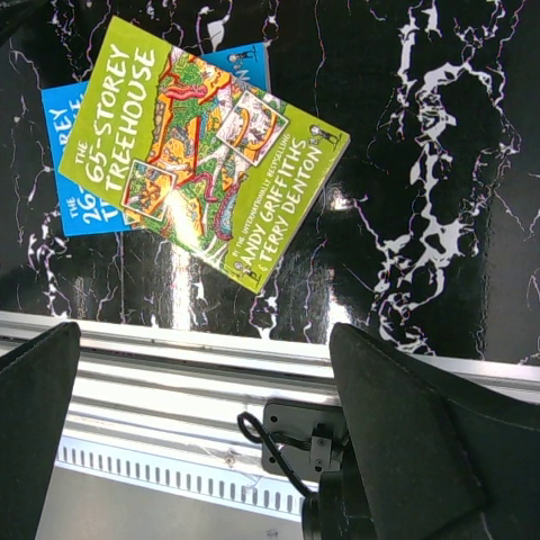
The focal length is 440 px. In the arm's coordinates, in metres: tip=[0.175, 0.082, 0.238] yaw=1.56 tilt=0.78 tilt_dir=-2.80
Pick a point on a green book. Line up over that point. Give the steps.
Green book: pixel (205, 158)
Spot straight below the gripper: (296, 257)
Error right in the picture ≈ -0.062 m
Error up in the picture ≈ 0.078 m
Picture right, in the arm's axes = (cos(yaw), sin(yaw)) = (cos(1.56), sin(1.56)) = (0.011, 1.000)
Picture up, in the arm's axes = (-sin(yaw), cos(yaw)) = (-1.000, 0.011)
Move = error right * picture right + error up * picture up = -0.062 * (0.011, 1.000) + 0.078 * (-1.000, 0.011) = (-0.079, -0.061) m
New position = tip + move = (0.175, 0.082) + (-0.079, -0.061) = (0.096, 0.021) m
Length of the move = sqrt((-0.079)^2 + (-0.061)^2) = 0.100 m
Lined up before the move (within 0.02 m)? 0.100 >= 0.02, so no
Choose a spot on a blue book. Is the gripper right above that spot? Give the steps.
Blue book: pixel (87, 214)
Spot straight below the gripper: (296, 257)
Error right in the picture ≈ -0.182 m
Error up in the picture ≈ 0.037 m
Picture right, in the arm's axes = (cos(yaw), sin(yaw)) = (cos(1.56), sin(1.56)) = (0.011, 1.000)
Picture up, in the arm's axes = (-sin(yaw), cos(yaw)) = (-1.000, 0.011)
Move = error right * picture right + error up * picture up = -0.182 * (0.011, 1.000) + 0.037 * (-1.000, 0.011) = (-0.039, -0.182) m
New position = tip + move = (0.175, 0.082) + (-0.039, -0.182) = (0.136, -0.100) m
Length of the move = sqrt((-0.039)^2 + (-0.182)^2) = 0.186 m
Lined up (within 0.02 m)? 0.186 >= 0.02, so no
